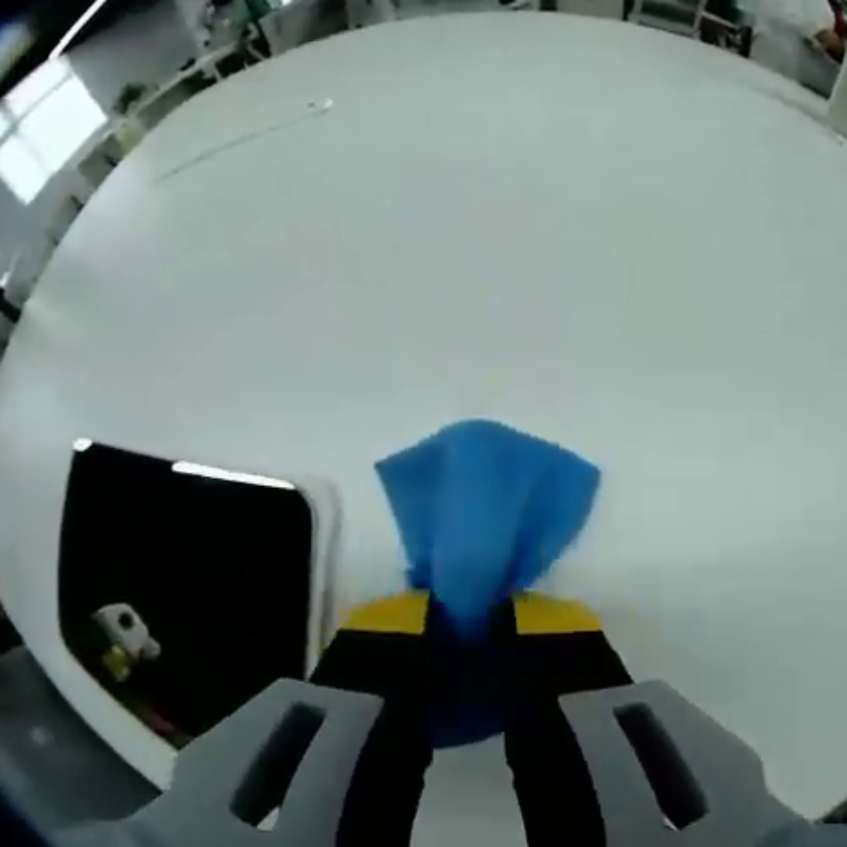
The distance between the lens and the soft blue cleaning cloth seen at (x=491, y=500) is 10 cm.
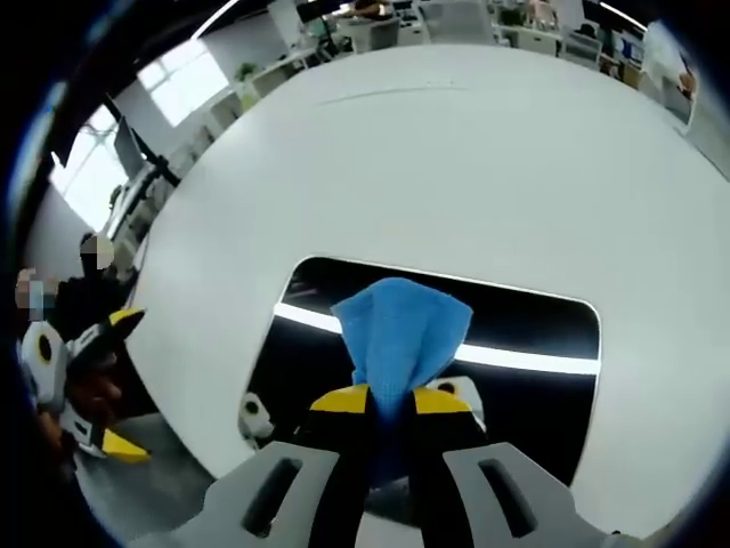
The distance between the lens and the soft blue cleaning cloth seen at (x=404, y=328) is 11 cm.
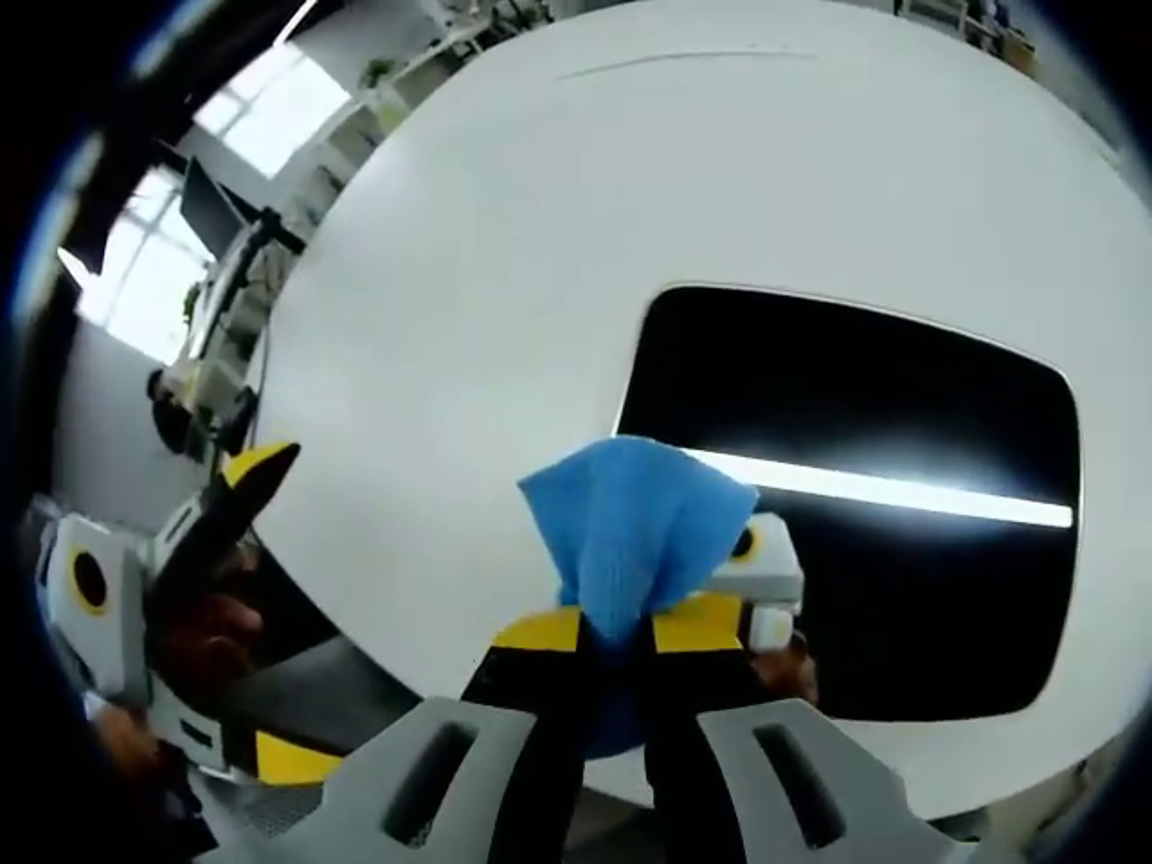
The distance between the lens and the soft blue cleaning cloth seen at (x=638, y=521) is 10 cm.
